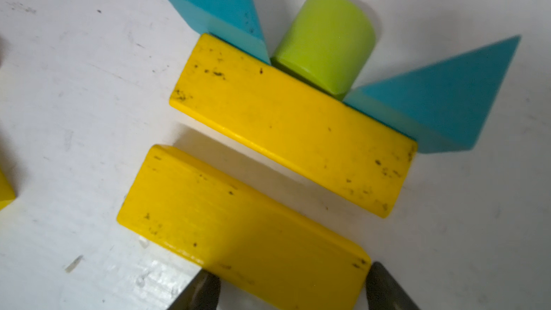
Input: Is the lime-green block at (323, 41)'s width under 6 cm? True or false?
Output: true
Input: Tell me the distance from the viewpoint to the lime-green block at (323, 41). Use centimeters.
Output: around 8.9 cm
Input: Distance of the yellow bar at (293, 121) from the lens (centimeters)?
Output: around 8.8 cm
Input: What distance is there between the yellow bar at (293, 121) and the lime-green block at (323, 41) (centimeters)?
Output: around 3.0 cm
